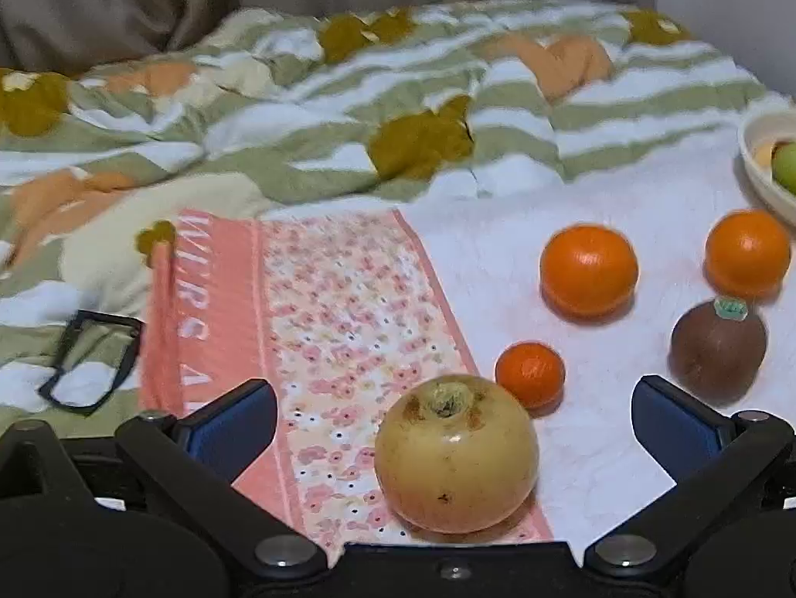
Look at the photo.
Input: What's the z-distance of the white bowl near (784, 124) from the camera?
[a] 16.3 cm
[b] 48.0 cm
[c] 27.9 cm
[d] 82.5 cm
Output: [b]
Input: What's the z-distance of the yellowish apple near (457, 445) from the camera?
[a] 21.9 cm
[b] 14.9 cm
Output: [a]
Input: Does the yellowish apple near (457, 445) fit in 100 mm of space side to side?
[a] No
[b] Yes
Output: [b]
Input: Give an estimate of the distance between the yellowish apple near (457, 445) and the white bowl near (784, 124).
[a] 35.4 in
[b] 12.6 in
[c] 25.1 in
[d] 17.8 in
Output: [d]
